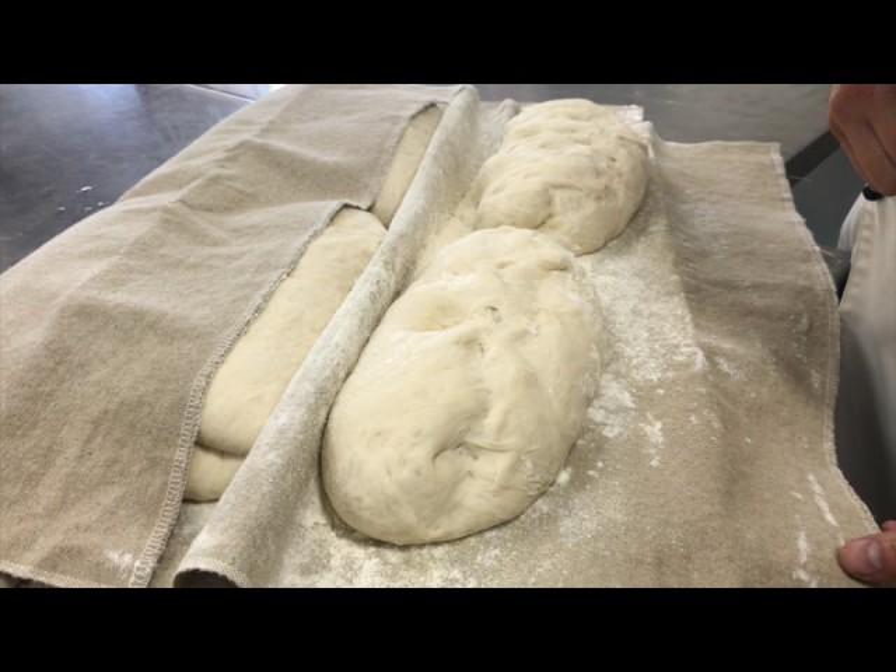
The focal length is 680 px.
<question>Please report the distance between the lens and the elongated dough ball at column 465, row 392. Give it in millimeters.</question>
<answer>Roughly 440 mm.</answer>
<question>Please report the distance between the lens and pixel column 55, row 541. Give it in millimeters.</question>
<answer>Roughly 443 mm.</answer>
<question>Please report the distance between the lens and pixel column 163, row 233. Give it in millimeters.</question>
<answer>Roughly 613 mm.</answer>
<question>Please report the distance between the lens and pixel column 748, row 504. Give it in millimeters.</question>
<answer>Roughly 463 mm.</answer>
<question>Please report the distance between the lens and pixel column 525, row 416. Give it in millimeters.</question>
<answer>Roughly 445 mm.</answer>
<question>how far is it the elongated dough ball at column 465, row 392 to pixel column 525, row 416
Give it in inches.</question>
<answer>Around 1.7 in, point to point.</answer>
